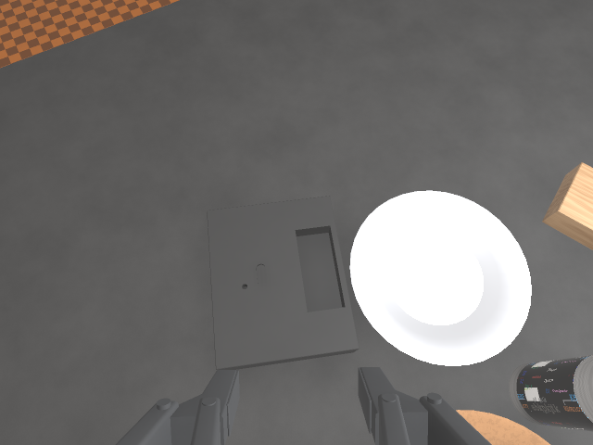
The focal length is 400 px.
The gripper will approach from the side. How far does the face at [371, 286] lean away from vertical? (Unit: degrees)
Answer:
63
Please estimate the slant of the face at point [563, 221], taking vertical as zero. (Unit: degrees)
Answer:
0
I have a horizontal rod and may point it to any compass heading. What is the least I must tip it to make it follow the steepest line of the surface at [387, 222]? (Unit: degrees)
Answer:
27
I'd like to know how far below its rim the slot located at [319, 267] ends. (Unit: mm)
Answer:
19
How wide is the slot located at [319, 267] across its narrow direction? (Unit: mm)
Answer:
36
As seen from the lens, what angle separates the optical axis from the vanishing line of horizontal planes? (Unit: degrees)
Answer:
67
